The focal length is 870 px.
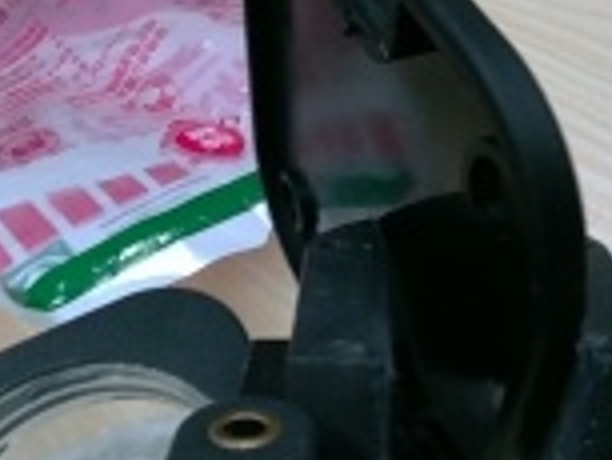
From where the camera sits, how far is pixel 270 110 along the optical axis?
13.5cm

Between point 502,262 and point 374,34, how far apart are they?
0.076ft

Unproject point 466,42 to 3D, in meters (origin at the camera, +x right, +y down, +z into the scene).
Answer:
(0.012, -0.014, 0.066)

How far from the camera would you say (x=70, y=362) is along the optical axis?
6.03 inches

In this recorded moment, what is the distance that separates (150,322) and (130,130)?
0.12 meters

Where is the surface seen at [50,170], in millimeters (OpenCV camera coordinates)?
(-70, -17, 247)

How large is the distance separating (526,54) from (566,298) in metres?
0.25

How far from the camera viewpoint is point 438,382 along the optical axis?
0.293 feet

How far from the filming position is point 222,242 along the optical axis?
220 millimetres

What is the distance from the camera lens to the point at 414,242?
0.09 meters

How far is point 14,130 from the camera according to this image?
0.895 ft

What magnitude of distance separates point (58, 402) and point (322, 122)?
8.5cm

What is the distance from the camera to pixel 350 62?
8.6cm

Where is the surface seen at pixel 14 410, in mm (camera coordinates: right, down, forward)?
(-51, 32, 155)

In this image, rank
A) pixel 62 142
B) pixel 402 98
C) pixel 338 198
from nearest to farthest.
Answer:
pixel 402 98 → pixel 338 198 → pixel 62 142

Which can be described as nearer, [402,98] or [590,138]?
[402,98]

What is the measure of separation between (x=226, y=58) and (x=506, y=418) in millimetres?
259

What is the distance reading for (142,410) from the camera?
162mm

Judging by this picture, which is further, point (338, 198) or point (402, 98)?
point (338, 198)

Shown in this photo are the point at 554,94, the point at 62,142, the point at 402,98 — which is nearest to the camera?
the point at 402,98

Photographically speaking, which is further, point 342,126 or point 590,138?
point 590,138

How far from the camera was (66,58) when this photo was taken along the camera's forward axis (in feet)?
1.07
